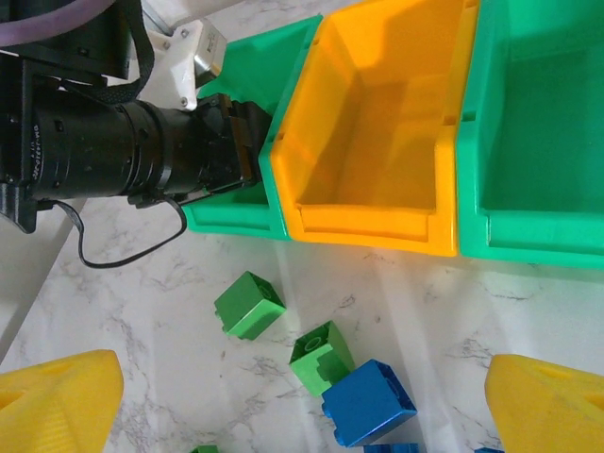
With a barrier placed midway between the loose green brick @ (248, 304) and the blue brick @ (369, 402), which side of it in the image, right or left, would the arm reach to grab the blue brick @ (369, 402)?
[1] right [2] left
[1] right
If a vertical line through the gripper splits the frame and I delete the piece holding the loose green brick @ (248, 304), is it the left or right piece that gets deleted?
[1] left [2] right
[1] left
